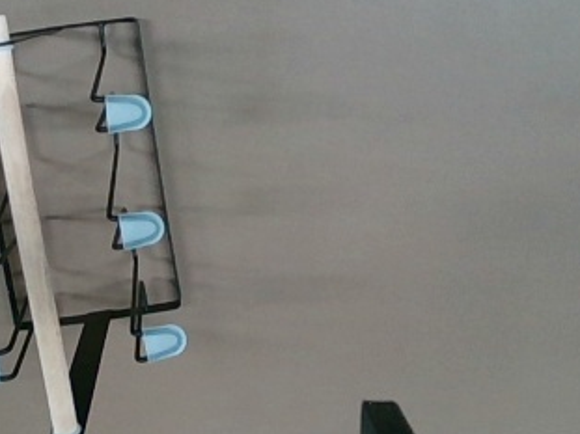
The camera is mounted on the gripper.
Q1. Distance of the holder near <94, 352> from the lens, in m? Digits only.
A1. 0.504

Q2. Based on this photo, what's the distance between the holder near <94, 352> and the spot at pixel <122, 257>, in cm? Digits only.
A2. 8.7

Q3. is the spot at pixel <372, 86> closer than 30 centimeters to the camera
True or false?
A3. False

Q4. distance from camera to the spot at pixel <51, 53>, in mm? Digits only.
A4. 506

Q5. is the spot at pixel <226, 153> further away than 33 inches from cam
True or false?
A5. False

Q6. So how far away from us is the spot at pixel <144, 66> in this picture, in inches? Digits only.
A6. 20.5

